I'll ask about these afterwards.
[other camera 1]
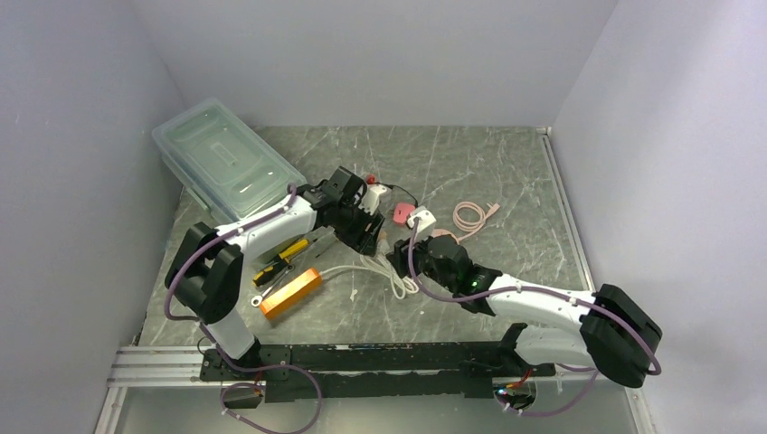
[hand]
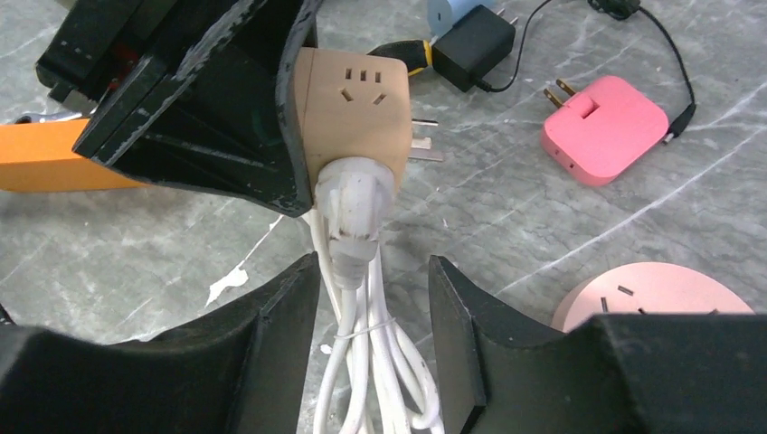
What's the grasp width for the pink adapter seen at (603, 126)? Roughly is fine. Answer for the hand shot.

7 centimeters

